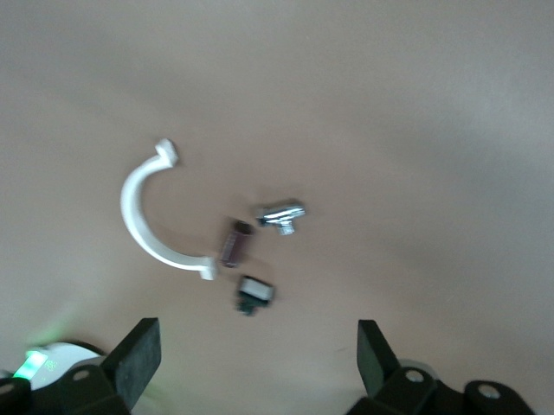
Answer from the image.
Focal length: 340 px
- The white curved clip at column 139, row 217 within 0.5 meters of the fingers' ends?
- Yes
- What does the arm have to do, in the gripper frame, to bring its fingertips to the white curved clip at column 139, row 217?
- Left: 0.185 meters, up: 0.027 meters and forward: 0.304 meters
